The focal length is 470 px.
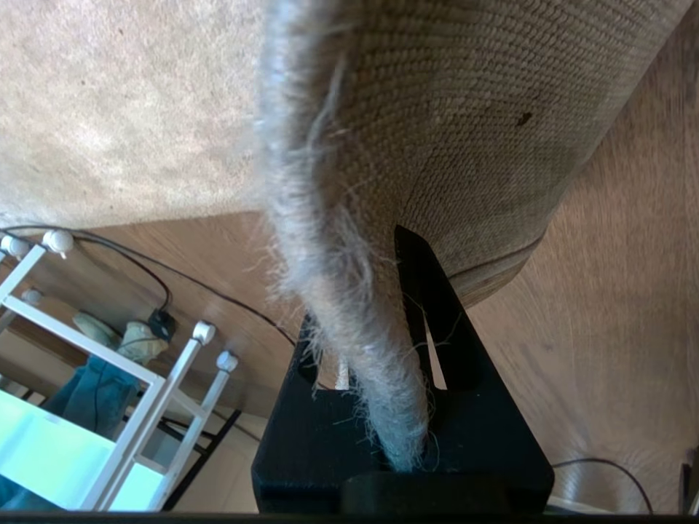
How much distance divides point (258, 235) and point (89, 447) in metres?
0.641

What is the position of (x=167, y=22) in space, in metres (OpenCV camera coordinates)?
(-0.143, -0.188, 0.368)

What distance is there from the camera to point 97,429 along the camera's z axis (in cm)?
113.4

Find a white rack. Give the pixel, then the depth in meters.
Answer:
(37,364), 1.743 meters

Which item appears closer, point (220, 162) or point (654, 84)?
point (654, 84)

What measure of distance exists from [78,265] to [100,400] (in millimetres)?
373

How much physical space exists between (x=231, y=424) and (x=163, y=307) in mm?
820

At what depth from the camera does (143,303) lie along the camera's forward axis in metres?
1.044

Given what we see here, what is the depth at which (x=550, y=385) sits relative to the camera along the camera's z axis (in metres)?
0.668

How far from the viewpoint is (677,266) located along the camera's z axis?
1.337 feet

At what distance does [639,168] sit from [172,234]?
585 mm

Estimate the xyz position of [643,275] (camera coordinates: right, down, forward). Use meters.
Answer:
(0.263, 0.012, 0.431)

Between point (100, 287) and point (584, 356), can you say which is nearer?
point (584, 356)

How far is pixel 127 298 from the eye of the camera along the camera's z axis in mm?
1060

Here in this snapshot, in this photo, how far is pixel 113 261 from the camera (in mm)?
894

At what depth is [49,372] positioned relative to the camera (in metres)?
1.783

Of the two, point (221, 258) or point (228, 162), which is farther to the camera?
point (221, 258)

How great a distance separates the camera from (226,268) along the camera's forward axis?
72.4cm
